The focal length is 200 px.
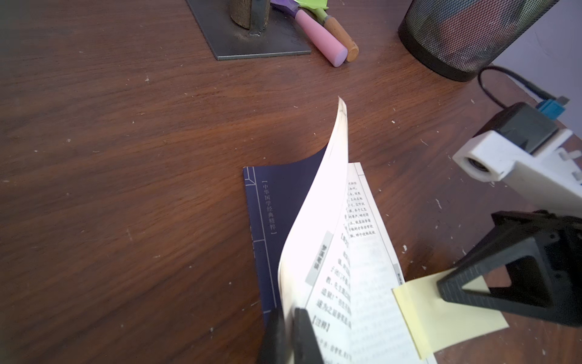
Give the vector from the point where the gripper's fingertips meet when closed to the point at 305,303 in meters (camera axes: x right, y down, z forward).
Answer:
(0.007, -0.001, 0.001)

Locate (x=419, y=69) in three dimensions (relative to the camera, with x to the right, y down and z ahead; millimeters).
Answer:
(232, -204, 365)

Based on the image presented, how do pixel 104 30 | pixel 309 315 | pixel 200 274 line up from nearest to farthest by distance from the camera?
pixel 309 315 → pixel 200 274 → pixel 104 30

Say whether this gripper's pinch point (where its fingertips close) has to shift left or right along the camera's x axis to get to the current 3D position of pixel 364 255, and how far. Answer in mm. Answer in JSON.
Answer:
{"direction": "right", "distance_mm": 67}

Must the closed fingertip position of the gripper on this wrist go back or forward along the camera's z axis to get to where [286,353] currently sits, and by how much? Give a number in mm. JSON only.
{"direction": "back", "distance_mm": 24}

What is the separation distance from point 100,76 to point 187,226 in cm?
17.4

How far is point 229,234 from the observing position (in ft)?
0.542

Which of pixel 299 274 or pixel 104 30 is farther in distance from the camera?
pixel 104 30

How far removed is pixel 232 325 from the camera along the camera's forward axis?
0.462ft

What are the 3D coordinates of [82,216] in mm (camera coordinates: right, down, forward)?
(-151, 17, 148)

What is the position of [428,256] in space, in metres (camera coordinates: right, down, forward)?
(0.136, 0.060, 0.201)

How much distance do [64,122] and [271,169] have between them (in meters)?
0.179

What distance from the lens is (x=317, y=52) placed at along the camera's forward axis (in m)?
0.307

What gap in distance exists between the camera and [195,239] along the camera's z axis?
0.519 feet

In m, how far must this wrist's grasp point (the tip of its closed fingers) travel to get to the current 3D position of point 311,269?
0.019

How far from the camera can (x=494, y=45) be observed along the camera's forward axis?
0.345 meters

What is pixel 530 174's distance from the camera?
0.150m

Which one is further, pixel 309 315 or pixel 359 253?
pixel 359 253

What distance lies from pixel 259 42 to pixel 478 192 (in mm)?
340

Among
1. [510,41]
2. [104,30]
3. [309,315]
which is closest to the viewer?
[309,315]

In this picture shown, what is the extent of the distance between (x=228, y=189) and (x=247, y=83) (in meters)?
0.134

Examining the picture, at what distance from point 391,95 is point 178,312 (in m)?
0.353

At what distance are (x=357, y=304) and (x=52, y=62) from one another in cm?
34.8

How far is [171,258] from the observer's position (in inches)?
5.87

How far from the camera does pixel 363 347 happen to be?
15.4cm

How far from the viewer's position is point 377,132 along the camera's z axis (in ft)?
0.858

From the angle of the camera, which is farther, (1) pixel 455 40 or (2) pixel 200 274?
(1) pixel 455 40
